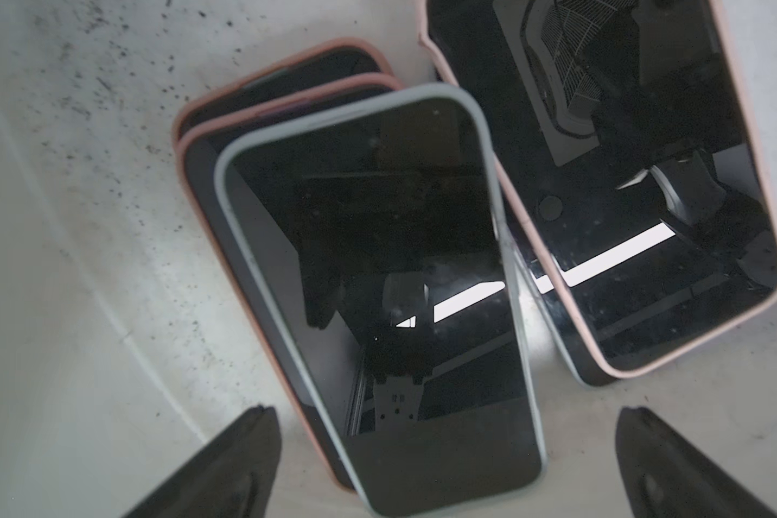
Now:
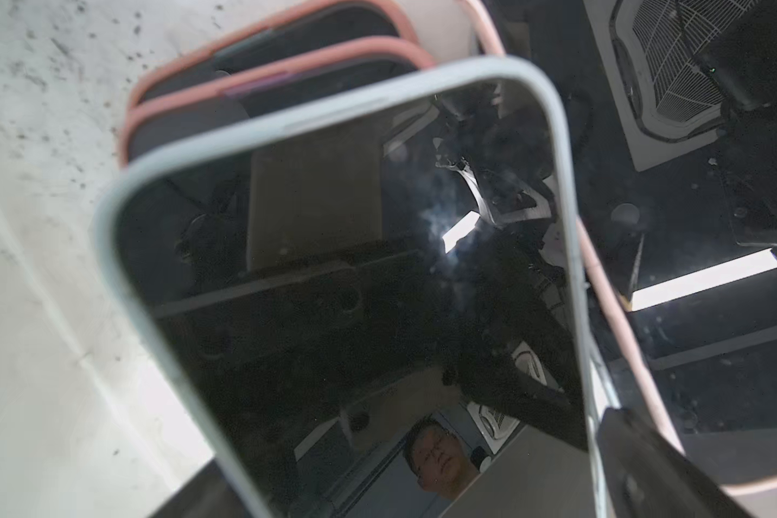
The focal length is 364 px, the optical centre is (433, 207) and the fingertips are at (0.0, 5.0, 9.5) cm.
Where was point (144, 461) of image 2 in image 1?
[181, 421]
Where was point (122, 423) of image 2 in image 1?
[161, 390]
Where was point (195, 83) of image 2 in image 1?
[238, 108]
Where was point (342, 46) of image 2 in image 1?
[344, 80]
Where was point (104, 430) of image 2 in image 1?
[148, 394]
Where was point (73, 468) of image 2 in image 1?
[129, 424]
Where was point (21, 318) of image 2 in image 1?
[77, 304]
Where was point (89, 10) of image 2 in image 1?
[130, 55]
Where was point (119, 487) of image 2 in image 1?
[162, 442]
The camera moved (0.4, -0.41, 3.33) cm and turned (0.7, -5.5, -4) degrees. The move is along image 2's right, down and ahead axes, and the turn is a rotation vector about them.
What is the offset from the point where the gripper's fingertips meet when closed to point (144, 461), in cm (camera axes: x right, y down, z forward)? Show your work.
Match in image 1: (181, 421)
Lens distortion: small
With the camera's turn undone = (181, 421) rotated by (-0.7, 5.5, 4) degrees = (215, 398)
Parallax in x = 215 − 144 = 71 px
Pixels from centre = 215 − 433 = -218 px
Depth = (focal length × move right − pixels from centre × move ahead) / parallax = (364 × 0.4 − (-218) × 3.33) / 71 = (145.6 − (-725.94)) / 71 = 871.54 / 71 = 12.3 cm
Right of the camera ≈ -9.8 cm
Down from the camera ≈ 8.0 cm
From the fingertips = (right, down, depth) − fingertips = (-9.8, 8.0, 12.3) − (0.0, 5.0, 9.5) = (-9.8, 3.0, 2.8) cm
Would closing now pinch that exact spot? no
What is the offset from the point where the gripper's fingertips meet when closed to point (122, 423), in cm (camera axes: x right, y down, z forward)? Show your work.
Match in image 1: (161, 390)
Lens distortion: small
With the camera's turn undone = (161, 390) rotated by (-0.7, 5.5, 4) degrees = (199, 366)
Parallax in x = 199 − 122 = 77 px
Pixels from centre = 199 − 433 = -234 px
Depth = (focal length × move right − pixels from centre × move ahead) / parallax = (364 × 0.4 − (-234) × 3.33) / 77 = (145.6 − (-779.22)) / 77 = 924.82 / 77 = 12.0 cm
Right of the camera ≈ -10.3 cm
Down from the camera ≈ 6.7 cm
From the fingertips = (right, down, depth) − fingertips = (-10.3, 6.7, 12.0) − (0.0, 5.0, 9.5) = (-10.3, 1.7, 2.5) cm
Would closing now pinch that exact spot? no
